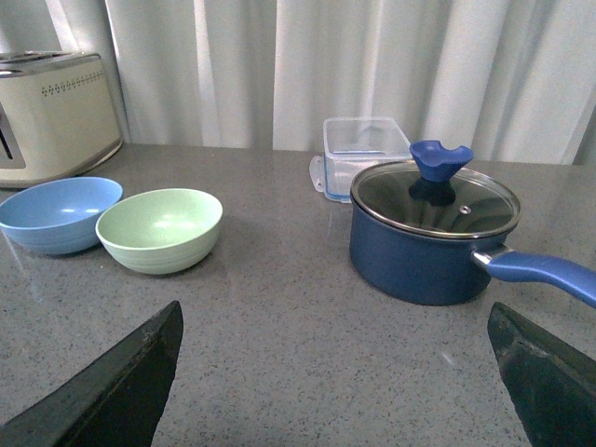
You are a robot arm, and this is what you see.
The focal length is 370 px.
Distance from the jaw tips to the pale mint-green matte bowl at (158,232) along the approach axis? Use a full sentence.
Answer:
Moving straight along its axis, the tool tip reaches the level of the pale mint-green matte bowl after 324 millimetres.
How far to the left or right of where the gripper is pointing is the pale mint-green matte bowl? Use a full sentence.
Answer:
The arm's lateral step to align the jaws with the pale mint-green matte bowl is 185 millimetres left.
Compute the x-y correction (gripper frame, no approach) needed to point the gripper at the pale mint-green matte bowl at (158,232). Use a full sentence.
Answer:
To center the pale mint-green matte bowl at (158,232) on the tool axis, the gripper moves 185 millimetres left and 168 millimetres down.
